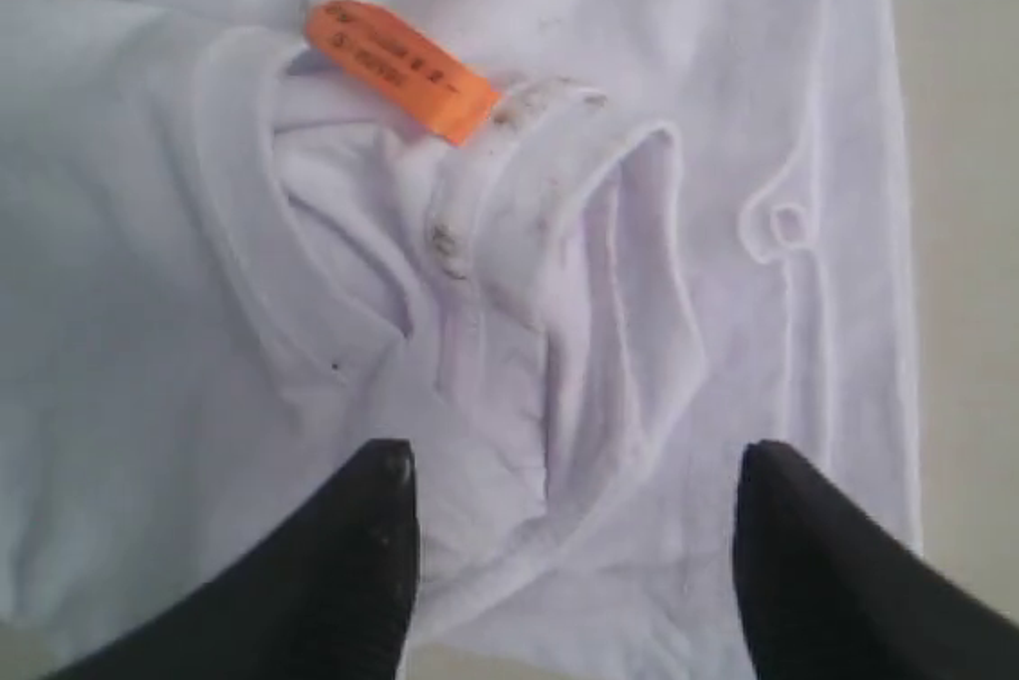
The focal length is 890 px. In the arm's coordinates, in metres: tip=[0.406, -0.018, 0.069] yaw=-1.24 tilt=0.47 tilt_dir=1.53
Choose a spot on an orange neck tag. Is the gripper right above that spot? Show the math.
Orange neck tag: pixel (370, 42)
Going straight down, the gripper lands at: (729, 339)
Gap right in the image ≈ -0.078 m
Gap up in the image ≈ 0.062 m
Image right, in the arm's axes = (cos(yaw), sin(yaw)) = (cos(-1.24), sin(-1.24)) = (0.325, -0.946)
Image up, in the arm's axes = (-sin(yaw), cos(yaw)) = (0.946, 0.325)
Move = gap right · image right + gap up · image up = -0.078 · (0.325, -0.946) + 0.062 · (0.946, 0.325) = (0.033, 0.094) m
Target = tip + move = (0.406, -0.018) + (0.033, 0.094) = (0.439, 0.076) m
Length of the move = √(0.033² + 0.094²) = 0.100 m
Lined up (within 0.02 m)? 0.100 ≥ 0.02, so no
